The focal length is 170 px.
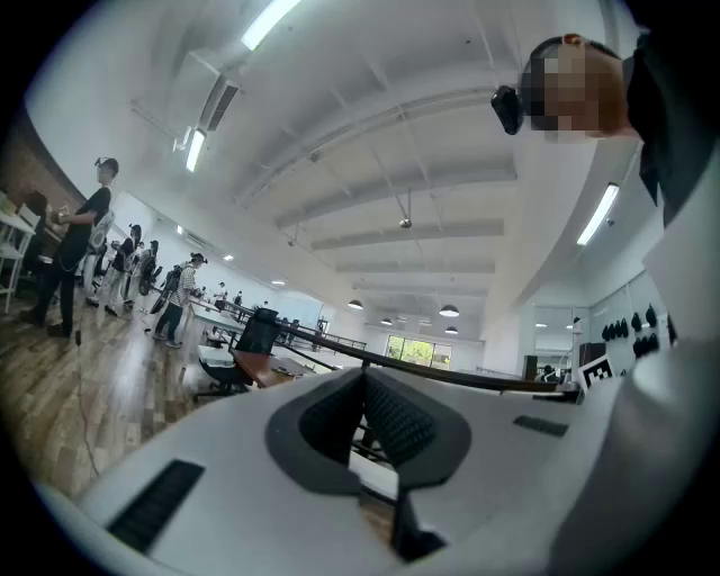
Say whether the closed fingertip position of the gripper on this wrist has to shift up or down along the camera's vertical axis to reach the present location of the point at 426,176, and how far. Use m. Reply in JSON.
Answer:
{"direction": "up", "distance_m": 1.720}

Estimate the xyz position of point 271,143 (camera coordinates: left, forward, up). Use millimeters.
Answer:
(1393, 2036, 2250)

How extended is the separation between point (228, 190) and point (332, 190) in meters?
2.605

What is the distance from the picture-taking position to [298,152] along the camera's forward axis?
212.0cm

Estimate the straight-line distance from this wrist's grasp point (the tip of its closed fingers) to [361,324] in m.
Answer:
6.012

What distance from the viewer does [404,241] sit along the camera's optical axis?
4.005 meters

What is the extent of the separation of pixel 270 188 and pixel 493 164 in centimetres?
408.1

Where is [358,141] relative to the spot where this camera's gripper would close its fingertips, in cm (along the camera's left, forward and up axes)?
(2.6, 187.9, 211.1)

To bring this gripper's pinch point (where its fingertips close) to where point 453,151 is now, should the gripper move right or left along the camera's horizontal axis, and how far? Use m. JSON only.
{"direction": "right", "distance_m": 1.308}

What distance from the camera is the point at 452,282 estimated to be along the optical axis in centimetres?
497.8

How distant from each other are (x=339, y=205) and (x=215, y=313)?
310.9 centimetres

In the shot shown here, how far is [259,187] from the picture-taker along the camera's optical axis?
9.366ft

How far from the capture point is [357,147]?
82.71 inches

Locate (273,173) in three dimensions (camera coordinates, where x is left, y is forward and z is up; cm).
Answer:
(153.2, 252.3, 199.4)

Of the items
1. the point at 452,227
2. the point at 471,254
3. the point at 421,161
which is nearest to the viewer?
the point at 421,161

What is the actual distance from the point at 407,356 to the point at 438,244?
3792 mm

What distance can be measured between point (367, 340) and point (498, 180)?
5538 mm

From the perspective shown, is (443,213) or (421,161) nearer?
(421,161)

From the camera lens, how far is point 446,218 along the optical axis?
3.125 metres

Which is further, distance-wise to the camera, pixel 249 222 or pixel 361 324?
pixel 361 324

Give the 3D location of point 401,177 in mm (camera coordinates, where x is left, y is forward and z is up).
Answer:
(-689, 2497, 1795)

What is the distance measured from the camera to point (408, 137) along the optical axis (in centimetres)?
178.5

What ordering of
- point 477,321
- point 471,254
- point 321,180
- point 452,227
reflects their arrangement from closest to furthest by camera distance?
point 321,180 → point 452,227 → point 471,254 → point 477,321

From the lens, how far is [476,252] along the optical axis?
364.4 cm

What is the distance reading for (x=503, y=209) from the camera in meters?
2.409

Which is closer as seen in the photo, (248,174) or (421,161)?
(421,161)

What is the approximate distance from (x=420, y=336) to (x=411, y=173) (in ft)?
16.388
